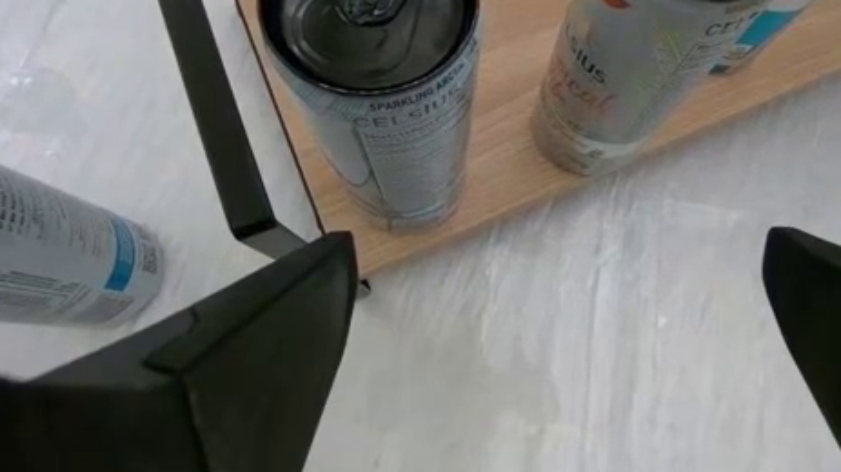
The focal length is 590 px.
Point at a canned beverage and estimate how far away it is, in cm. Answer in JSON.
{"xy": [367, 4], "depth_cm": 14.6}
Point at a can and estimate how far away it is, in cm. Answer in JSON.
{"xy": [37, 258], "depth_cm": 21.4}
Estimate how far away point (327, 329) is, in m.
0.090
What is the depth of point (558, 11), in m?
0.326
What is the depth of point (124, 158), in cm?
32.8
